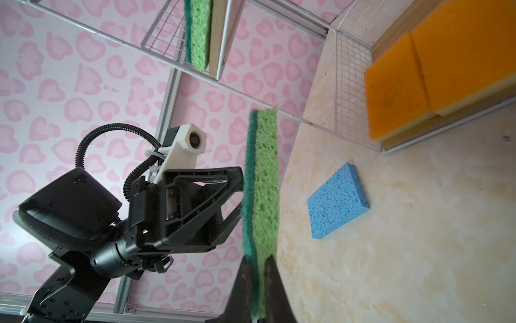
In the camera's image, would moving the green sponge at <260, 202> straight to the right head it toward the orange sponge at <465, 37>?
Yes.

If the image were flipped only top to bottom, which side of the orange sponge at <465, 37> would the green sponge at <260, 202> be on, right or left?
Left.

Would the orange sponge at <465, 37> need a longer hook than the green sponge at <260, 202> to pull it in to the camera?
Yes.

